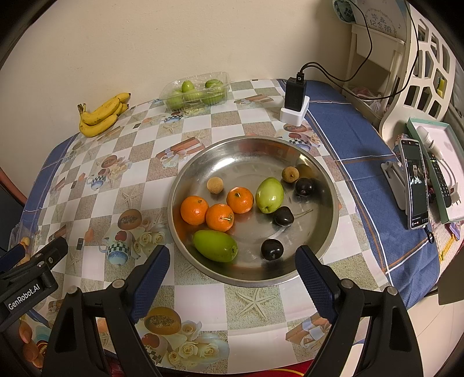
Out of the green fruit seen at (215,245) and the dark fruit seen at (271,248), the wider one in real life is the green fruit.
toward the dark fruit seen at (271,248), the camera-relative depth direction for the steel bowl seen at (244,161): closer
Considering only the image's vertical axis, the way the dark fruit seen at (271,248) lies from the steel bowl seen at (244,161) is down.
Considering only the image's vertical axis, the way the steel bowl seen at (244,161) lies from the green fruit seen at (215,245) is up.
